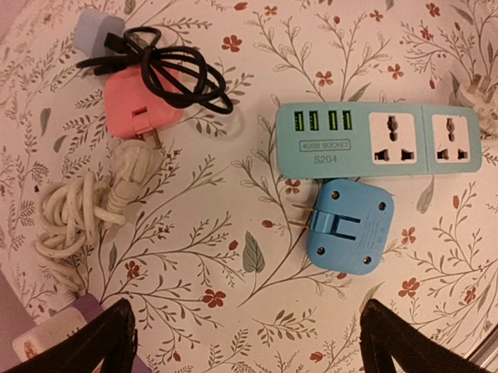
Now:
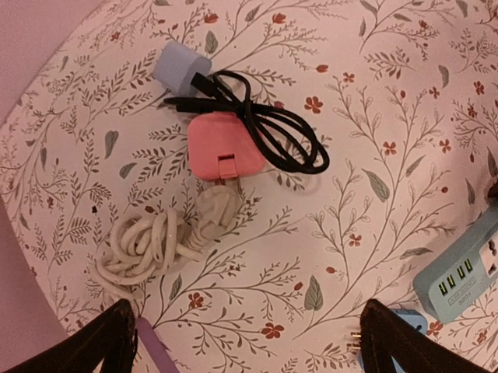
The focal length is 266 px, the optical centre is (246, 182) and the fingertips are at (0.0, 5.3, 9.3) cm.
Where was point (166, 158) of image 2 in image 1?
[91, 125]
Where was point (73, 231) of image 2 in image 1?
[22, 215]
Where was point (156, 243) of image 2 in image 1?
[72, 208]
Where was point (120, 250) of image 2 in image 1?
[46, 221]
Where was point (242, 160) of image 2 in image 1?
[155, 112]
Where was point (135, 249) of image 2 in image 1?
[61, 219]
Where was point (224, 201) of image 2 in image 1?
[134, 155]
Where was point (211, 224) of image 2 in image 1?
[121, 182]
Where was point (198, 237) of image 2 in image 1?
[114, 197]
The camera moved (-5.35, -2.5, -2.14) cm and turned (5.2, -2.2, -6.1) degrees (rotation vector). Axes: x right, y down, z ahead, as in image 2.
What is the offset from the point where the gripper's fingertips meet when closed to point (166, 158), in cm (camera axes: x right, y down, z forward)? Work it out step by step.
Match in image 1: (91, 125)
Lens distortion: too large to triangulate
Estimated depth ~ 24.4 cm
Right of the camera ~ -7.6 cm
Down from the camera ~ -2.2 cm
From the fingertips = (right, down, depth) - fingertips = (-7.6, -2.2, 24.4) - (0.0, 5.3, 9.3) = (-7.6, -7.5, 15.1) cm
Would closing now pinch that exact spot? no
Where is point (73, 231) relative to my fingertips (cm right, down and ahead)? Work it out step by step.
Match in image 1: (22, 215)
Lens distortion: too large to triangulate
Estimated depth ~ 25.6 cm
Right of the camera ~ -19.8 cm
Down from the camera ~ 5.7 cm
From the fingertips = (right, down, depth) - fingertips = (-19.8, 5.7, 25.6) - (0.0, 5.3, 9.3) = (-19.8, 0.4, 16.3) cm
Would closing now pinch that exact spot? no
